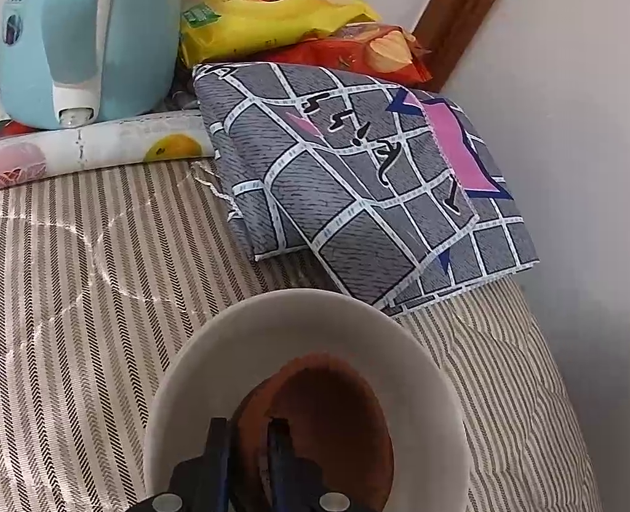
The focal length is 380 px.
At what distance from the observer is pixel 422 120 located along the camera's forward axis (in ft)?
0.93

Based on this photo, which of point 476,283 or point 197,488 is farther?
point 476,283

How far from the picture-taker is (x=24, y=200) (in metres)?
0.18

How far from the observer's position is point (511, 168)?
1.459 ft

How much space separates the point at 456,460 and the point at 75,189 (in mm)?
252

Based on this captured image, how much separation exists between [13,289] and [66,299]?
32 mm

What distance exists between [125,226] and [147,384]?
0.10m

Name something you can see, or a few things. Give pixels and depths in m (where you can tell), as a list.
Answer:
- light blue kettle (88,12)
- white patterned bowl (187,381): 0.109 m
- rolled fruit-print mat (8,165): 0.168 m
- folded grey checked cloth (371,190)
- small brown bowl (334,436): 0.129 m

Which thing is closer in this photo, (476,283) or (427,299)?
(427,299)

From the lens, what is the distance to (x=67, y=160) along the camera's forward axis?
0.19 meters

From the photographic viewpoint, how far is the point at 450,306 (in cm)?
27.3

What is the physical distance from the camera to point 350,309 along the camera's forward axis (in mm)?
148

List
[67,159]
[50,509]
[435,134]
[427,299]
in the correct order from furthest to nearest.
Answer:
[435,134], [427,299], [67,159], [50,509]

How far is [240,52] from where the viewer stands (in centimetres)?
29.1

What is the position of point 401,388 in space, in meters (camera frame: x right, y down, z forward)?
(0.038, 0.054, 0.149)

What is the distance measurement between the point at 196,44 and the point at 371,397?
290 millimetres

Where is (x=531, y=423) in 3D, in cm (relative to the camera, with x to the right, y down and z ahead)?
(17.8, 11.8, 24.3)

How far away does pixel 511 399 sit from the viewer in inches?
9.62
